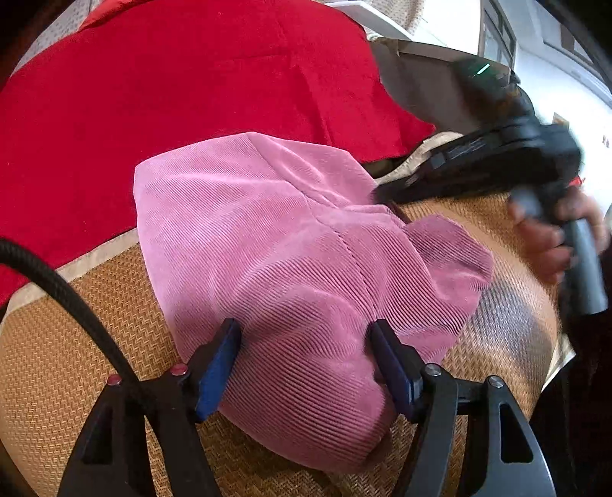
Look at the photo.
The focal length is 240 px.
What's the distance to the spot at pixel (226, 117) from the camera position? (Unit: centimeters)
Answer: The spot at pixel (226, 117) sits about 35.5 centimeters away.
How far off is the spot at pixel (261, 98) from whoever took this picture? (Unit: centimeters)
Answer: About 37.9 centimeters.
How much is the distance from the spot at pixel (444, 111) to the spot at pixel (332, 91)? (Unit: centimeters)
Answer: My estimate is 50.1 centimeters.
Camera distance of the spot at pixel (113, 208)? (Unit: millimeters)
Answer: 285 millimeters or so.
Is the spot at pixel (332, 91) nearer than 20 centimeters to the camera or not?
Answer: No.
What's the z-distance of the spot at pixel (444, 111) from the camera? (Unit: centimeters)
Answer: The camera is 61.4 centimeters from the spot at pixel (444, 111).
